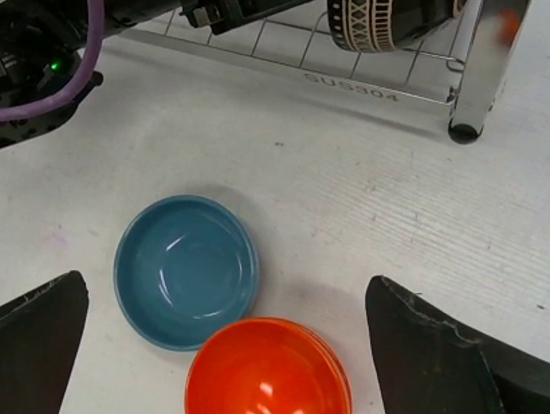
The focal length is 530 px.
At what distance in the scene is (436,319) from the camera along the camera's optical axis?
110 mm

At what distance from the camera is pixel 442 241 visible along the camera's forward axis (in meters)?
0.384

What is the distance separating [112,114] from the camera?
475mm

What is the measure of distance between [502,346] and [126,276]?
35.5 cm

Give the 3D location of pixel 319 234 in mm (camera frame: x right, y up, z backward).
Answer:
(34, -21, -409)

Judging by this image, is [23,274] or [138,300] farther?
[23,274]

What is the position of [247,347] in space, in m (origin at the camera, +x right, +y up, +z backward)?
(-0.019, -0.094, -0.349)

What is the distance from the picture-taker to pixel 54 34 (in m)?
0.310

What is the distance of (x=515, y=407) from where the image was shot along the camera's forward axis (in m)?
0.069

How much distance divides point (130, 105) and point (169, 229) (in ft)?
0.415

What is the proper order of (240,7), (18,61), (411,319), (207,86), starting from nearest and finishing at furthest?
(411,319) < (240,7) < (18,61) < (207,86)

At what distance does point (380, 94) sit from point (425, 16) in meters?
0.064

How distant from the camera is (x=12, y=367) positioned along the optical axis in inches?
3.92

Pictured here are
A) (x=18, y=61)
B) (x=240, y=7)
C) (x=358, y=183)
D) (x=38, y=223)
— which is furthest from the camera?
(x=38, y=223)

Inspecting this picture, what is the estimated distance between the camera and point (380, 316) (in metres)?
0.138

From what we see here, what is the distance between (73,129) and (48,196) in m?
0.067

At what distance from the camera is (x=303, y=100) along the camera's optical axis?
0.427 m

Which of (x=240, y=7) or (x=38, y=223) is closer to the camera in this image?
(x=240, y=7)

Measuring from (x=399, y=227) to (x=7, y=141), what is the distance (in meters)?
0.281

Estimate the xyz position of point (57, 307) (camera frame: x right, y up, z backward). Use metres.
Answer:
(-0.053, -0.024, -0.124)

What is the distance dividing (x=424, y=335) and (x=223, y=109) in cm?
36.5

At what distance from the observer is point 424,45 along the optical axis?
408 mm

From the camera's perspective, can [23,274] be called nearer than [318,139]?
No
